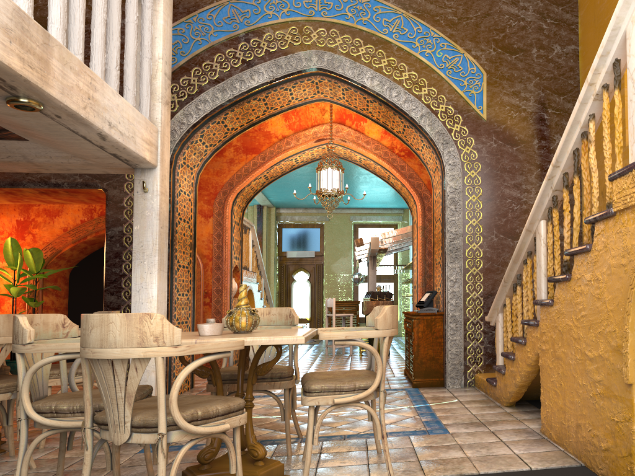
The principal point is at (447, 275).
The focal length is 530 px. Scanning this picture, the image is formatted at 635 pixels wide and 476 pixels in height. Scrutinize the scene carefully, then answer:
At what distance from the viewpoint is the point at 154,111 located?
4846 millimetres

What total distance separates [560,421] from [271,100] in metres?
6.09

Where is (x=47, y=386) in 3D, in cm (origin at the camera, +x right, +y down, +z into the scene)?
(-247, 69, 330)

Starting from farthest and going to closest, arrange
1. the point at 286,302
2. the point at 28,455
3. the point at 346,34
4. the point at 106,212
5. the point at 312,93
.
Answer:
the point at 286,302, the point at 312,93, the point at 346,34, the point at 106,212, the point at 28,455

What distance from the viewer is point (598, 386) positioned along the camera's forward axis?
3.57m

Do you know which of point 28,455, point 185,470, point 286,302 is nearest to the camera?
point 28,455

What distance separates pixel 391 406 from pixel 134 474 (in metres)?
2.79

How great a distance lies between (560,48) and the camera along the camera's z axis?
7815 mm

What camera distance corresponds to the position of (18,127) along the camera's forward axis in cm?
378

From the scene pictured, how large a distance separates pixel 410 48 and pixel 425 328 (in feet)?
13.0

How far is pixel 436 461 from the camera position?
12.9 feet

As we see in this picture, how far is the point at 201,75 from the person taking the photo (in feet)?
22.9

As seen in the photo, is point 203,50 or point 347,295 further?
point 347,295

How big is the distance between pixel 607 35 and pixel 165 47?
159 inches

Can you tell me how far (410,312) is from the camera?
26.9ft

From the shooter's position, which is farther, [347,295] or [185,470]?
[347,295]

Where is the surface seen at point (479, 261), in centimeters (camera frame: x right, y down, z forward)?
(49, -21, 746)

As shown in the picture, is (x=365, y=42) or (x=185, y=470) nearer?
(x=185, y=470)

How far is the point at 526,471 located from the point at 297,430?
7.05 ft

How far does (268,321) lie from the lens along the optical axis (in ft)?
15.7

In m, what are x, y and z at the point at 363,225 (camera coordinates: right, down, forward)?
(-2.85, -1.73, 18.24)

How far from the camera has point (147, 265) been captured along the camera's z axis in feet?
15.7

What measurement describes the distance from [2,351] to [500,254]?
549 centimetres
